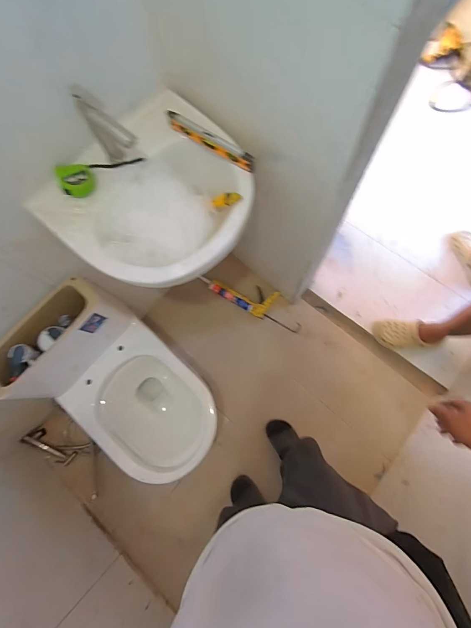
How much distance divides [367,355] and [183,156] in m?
1.080

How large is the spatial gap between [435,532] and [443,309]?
0.818m

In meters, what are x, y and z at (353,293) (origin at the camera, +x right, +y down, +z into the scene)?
(0.518, -0.089, 1.393)

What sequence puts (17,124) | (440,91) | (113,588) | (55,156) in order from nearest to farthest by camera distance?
(17,124) → (55,156) → (113,588) → (440,91)

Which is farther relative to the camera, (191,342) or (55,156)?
(191,342)

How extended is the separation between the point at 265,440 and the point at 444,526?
63.3cm

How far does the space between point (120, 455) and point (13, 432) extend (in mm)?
490

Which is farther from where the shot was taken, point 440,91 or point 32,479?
point 440,91

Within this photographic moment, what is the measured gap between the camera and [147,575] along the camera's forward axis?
46.44 inches

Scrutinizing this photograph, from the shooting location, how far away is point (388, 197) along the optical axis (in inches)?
58.83

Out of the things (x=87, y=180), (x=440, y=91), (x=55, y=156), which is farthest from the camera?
(x=440, y=91)

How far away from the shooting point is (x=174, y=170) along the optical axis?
2.078 ft

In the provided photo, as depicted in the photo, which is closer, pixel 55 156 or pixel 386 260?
pixel 55 156

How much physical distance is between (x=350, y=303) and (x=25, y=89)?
1268mm

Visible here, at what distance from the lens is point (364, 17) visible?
1.835ft

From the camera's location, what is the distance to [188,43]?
612 mm

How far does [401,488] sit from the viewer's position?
3.554 ft

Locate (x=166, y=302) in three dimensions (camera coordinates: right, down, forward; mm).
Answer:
(-291, -50, 1398)

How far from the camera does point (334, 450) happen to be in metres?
1.302

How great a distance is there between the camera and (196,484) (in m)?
1.280

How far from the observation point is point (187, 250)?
2.185ft

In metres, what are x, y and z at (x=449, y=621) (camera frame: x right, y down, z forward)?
(0.269, 0.383, 0.415)

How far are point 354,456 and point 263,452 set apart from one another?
362 millimetres
